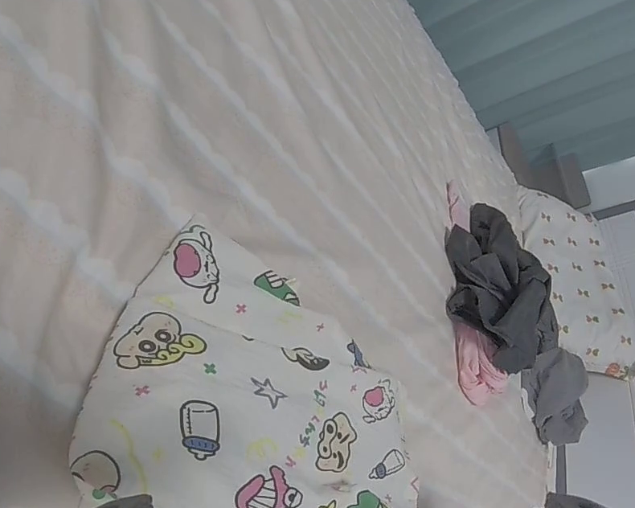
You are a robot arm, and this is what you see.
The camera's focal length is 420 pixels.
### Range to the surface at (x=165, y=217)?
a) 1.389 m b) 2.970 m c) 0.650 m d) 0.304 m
d

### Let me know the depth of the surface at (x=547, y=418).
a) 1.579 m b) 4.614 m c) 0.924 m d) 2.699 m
c

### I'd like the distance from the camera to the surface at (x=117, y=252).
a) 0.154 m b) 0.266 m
b

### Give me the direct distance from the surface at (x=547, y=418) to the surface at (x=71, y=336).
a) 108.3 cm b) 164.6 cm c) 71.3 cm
a

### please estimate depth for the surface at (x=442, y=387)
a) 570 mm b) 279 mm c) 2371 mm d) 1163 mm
a

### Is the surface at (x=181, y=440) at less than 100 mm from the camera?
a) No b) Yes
a

